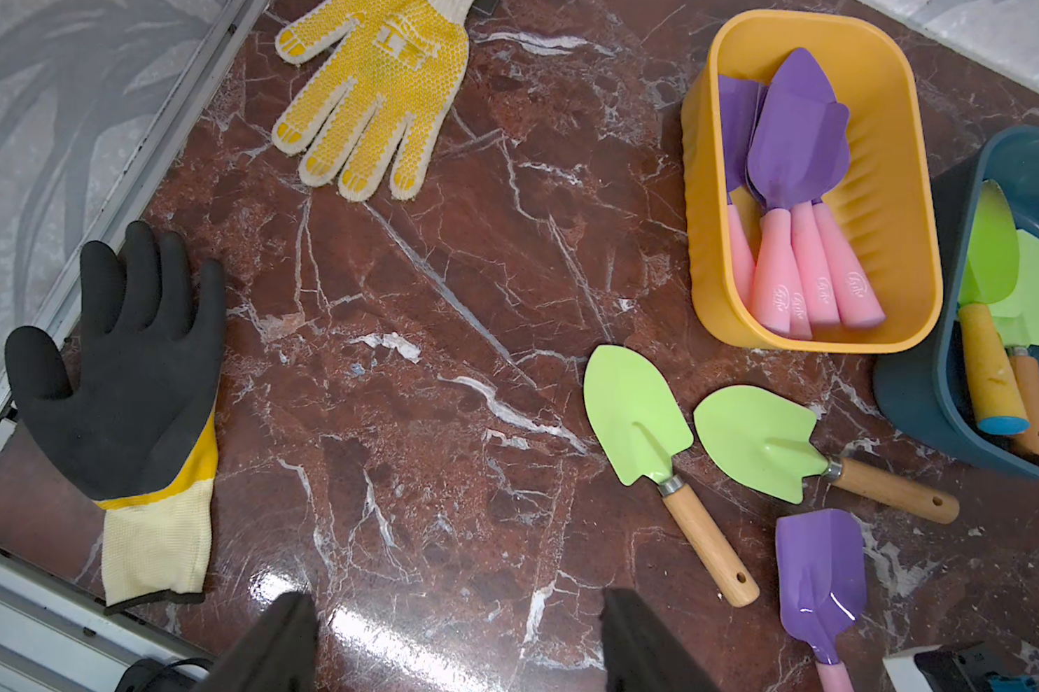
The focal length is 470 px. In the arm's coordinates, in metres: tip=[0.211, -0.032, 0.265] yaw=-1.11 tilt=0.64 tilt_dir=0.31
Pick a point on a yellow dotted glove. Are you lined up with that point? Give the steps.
Yellow dotted glove: pixel (377, 98)
Where the gripper would land if it went straight down: (418, 483)
Error right in the picture ≈ -0.036 m
Error up in the picture ≈ 0.287 m
Picture right, in the arm's axes = (cos(yaw), sin(yaw)) = (cos(-1.11), sin(-1.11)) = (0.445, -0.896)
Picture up, in the arm's axes = (-sin(yaw), cos(yaw)) = (0.896, 0.445)
Move = error right × picture right + error up × picture up = -0.036 × (0.445, -0.896) + 0.287 × (0.896, 0.445) = (0.241, 0.160) m
Goal = tip + move = (0.211, -0.032) + (0.241, 0.160) = (0.452, 0.128) m
Distance to move = √(0.241² + 0.160²) = 0.289 m
Lined up (within 0.02 m)? 0.289 ≥ 0.02, so no
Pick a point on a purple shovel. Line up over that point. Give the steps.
Purple shovel: pixel (820, 544)
Where the gripper would land if it went straight down: (418, 483)
Error right in the picture ≈ 0.290 m
Error up in the picture ≈ -0.043 m
Picture right, in the arm's axes = (cos(yaw), sin(yaw)) = (cos(-1.11), sin(-1.11)) = (0.445, -0.896)
Picture up, in the arm's axes = (-sin(yaw), cos(yaw)) = (0.896, 0.445)
Move = error right × picture right + error up × picture up = 0.290 × (0.445, -0.896) + (-0.043) × (0.896, 0.445) = (0.091, -0.279) m
Goal = tip + move = (0.211, -0.032) + (0.091, -0.279) = (0.302, -0.311) m
Distance to move = √(0.091² + (-0.279)²) = 0.293 m
Lined up to begin with (within 0.02 m)? 0.293 ≥ 0.02, so no
